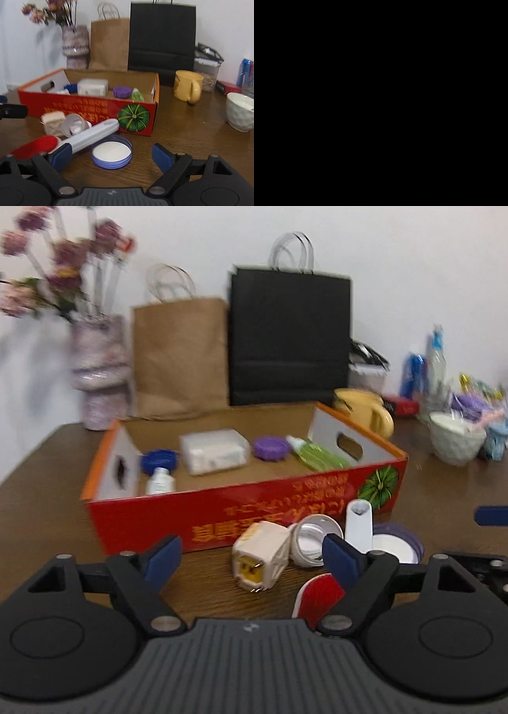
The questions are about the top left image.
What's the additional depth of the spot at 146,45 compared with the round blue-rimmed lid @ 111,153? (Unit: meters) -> 0.328
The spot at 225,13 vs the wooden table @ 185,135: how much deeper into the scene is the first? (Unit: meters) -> 0.186
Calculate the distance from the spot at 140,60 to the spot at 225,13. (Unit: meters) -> 0.456
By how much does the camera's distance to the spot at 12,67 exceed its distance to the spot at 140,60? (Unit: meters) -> 0.422
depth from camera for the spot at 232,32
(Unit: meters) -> 0.507
